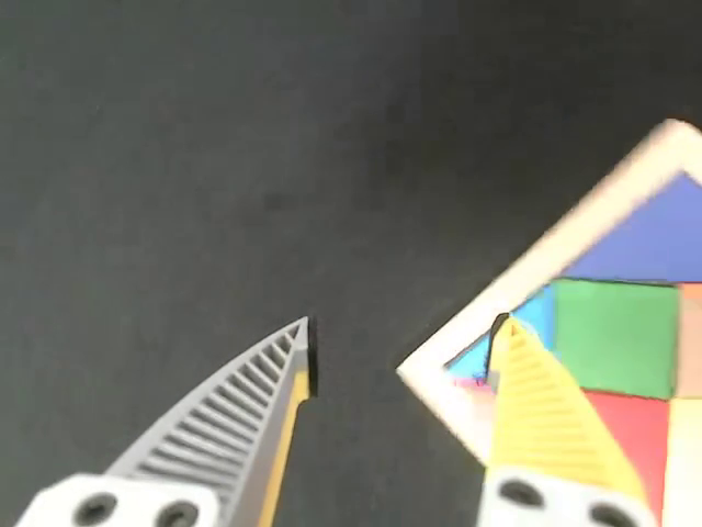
Find the depth of the point at 613,153. Measure in cm. Tell me briefly.
Roughly 16.1 centimeters from the viewpoint.

Where along the depth axis is the point at 267,30, counting from the camera? Measure in cm. Tell me briefly.
Depth: 19.5 centimeters.

What distance separates the point at 463,71 from the point at 109,361? Measure in cm. Tell me briefly.
Just about 19.4 centimeters.

Measured from the camera, is the point at 683,210 farther than the point at 399,90? Answer yes or no.
no

What's the range from the camera to the point at 449,158? Measure in cm. Tell me briefly.
The depth is 17.7 centimeters.

